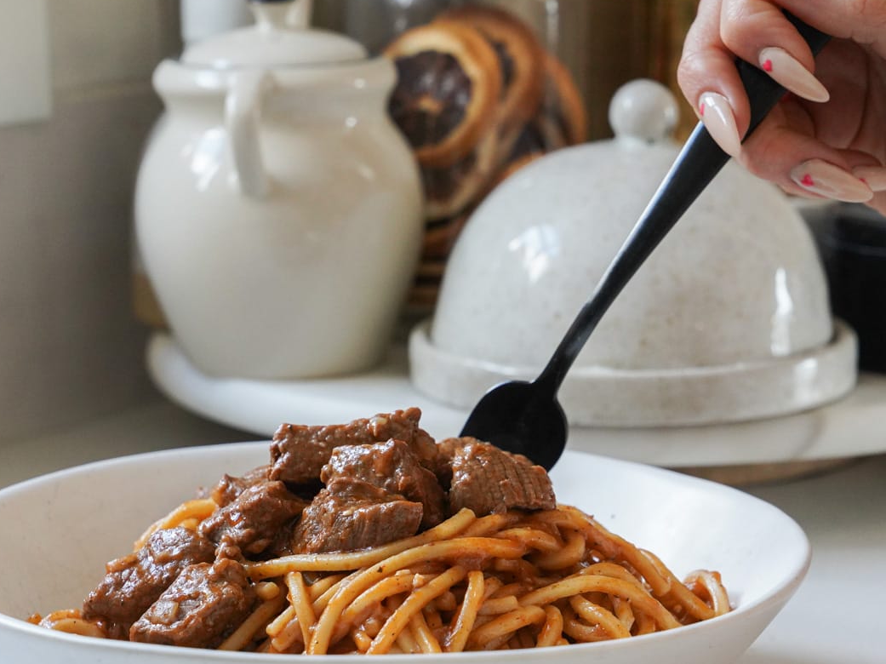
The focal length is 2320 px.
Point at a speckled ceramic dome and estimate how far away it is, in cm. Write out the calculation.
Pixel: (665, 317)
Opposite edges: (448, 268), (849, 332)
Size in pixels = sqrt((849 - 448)**2 + (332 - 268)**2) = 406 px
Physical size ~ 13.5 cm
Depth = focal length * physical size / size in pixels = 2320 * 13.5 / 406 = 77.1 cm
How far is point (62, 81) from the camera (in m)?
0.928
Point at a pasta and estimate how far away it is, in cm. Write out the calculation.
Pixel: (455, 591)
Opposite edges: (37, 616), (721, 581)
Size in pixels = sqrt((721 - 37)**2 + (616 - 581)**2) = 685 px
Physical size ~ 17.8 cm
Depth = focal length * physical size / size in pixels = 2320 * 17.8 / 685 = 60.3 cm
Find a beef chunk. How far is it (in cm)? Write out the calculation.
Pixel: (322, 439)
Opposite edges: (271, 454), (426, 432)
Size in pixels = sqrt((426 - 271)**2 + (454 - 432)**2) = 157 px
Physical size ~ 4.2 cm
Depth = focal length * physical size / size in pixels = 2320 * 4.2 / 157 = 62.1 cm
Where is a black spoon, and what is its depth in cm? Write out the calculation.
Pixel: (672, 197)
Opposite edges: (501, 446), (804, 23)
Size in pixels = sqrt((804 - 501)**2 + (446 - 23)**2) = 520 px
Physical size ~ 14.9 cm
Depth = focal length * physical size / size in pixels = 2320 * 14.9 / 520 = 66.5 cm
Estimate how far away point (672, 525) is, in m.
0.665
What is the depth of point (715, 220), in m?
0.768
